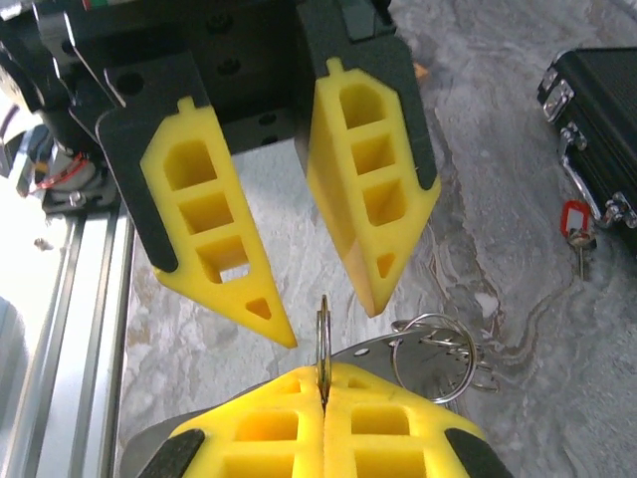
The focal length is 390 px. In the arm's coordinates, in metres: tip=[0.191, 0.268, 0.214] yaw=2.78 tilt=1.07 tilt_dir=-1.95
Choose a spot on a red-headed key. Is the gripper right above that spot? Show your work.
Red-headed key: pixel (575, 220)
Where the gripper would land: (313, 470)
Gap right in the picture ≈ 0.247 m
Gap up in the picture ≈ 0.199 m
Picture right, in the arm's axes = (cos(yaw), sin(yaw)) = (cos(2.78), sin(2.78)) = (-0.935, 0.354)
Picture up, in the arm's axes = (-sin(yaw), cos(yaw)) = (-0.354, -0.935)
Move = gap right * picture right + gap up * picture up = 0.247 * (-0.935, 0.354) + 0.199 * (-0.354, -0.935) = (-0.301, -0.099) m
Goal = tip + move = (0.191, 0.268) + (-0.301, -0.099) = (-0.110, 0.169) m
Distance to move = sqrt((-0.301)^2 + (-0.099)^2) = 0.317 m
Lined up (within 0.02 m)? 0.317 >= 0.02, so no
